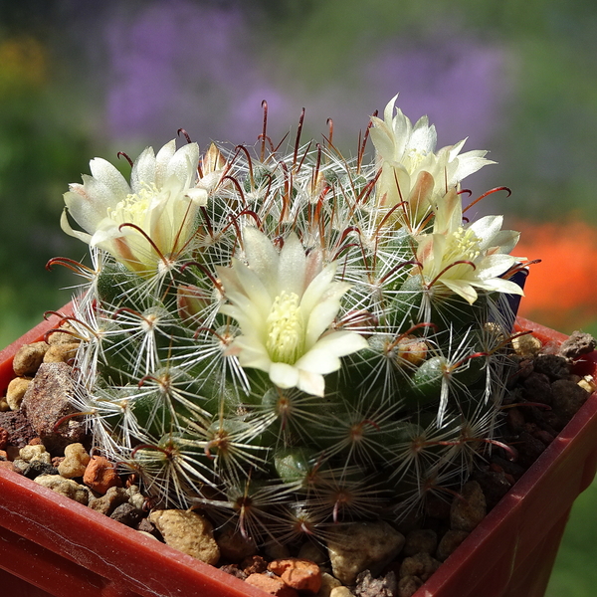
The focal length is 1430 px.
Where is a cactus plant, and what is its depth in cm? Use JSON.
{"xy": [291, 324], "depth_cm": 17.1}
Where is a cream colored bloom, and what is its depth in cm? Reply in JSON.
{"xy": [286, 313], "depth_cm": 17.2}
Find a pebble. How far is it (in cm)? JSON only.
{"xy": [53, 407], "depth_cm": 19.8}
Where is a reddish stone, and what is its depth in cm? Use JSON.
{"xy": [298, 573], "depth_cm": 17.7}
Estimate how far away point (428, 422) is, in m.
0.185
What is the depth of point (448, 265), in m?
0.185
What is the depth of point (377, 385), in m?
0.182
